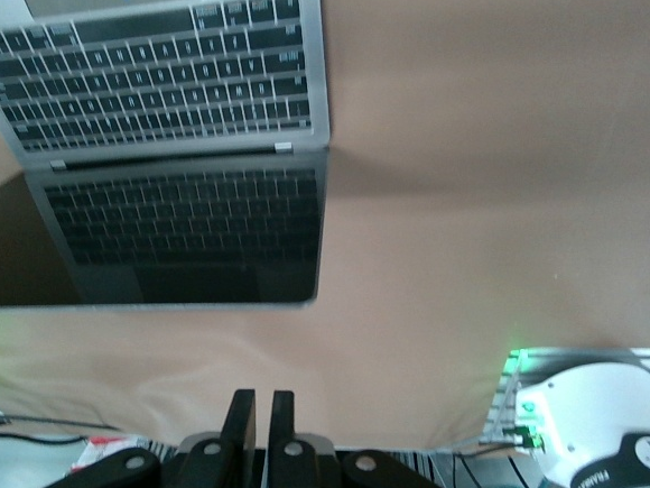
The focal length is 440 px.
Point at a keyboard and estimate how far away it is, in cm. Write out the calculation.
Location: (210, 71)
Opposite edges: (130, 17), (142, 141)
Span in the image = sqrt((142 - 130)**2 + (141 - 17)**2) = 125 px
True span ~ 10.0 cm
Depth = focal length * true span / span in the image = 440 * 10.0 / 125 = 35.2 cm
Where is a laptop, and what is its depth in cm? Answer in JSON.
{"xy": [160, 113], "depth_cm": 37.1}
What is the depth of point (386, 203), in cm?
41.6
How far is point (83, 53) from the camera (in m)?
0.343
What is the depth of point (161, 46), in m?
0.334
